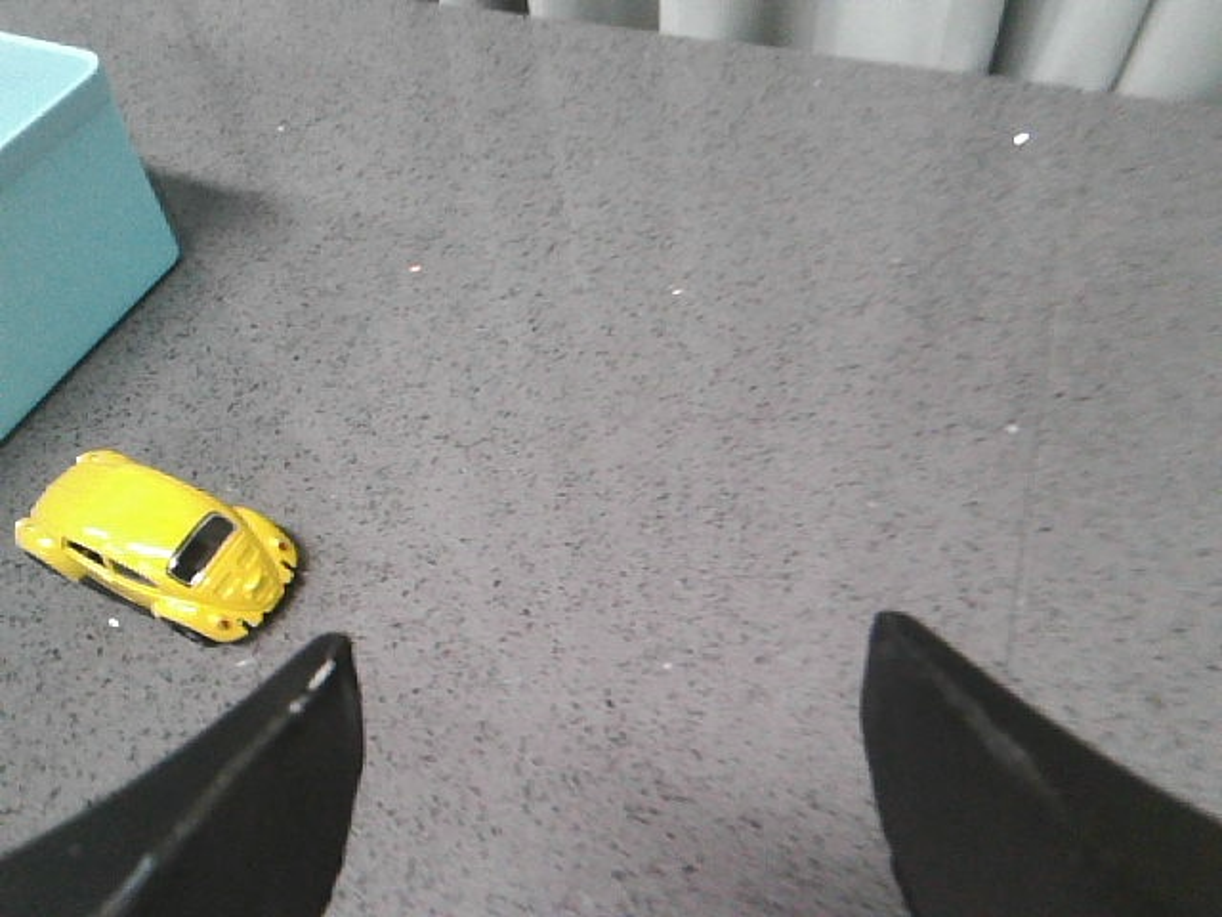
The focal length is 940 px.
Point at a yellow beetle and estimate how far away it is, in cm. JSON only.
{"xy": [210, 564], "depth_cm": 32.0}
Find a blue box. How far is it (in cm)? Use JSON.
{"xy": [86, 239], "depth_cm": 39.8}
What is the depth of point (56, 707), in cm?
32.5
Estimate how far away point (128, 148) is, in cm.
40.2
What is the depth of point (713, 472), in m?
0.361
